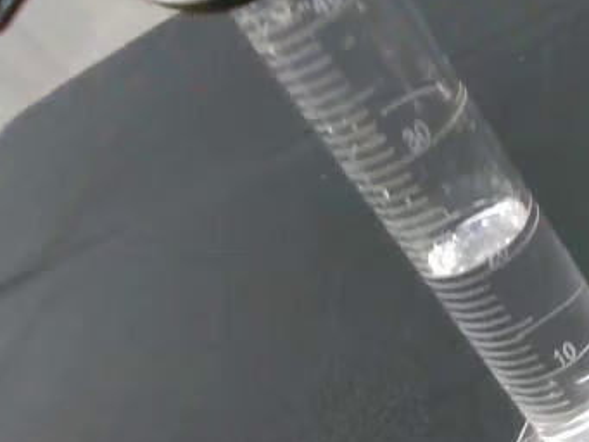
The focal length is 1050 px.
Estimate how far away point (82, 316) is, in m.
0.511
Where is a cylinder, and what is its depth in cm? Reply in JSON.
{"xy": [342, 38], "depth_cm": 17.3}
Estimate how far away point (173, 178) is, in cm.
57.4
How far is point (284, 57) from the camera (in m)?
0.178
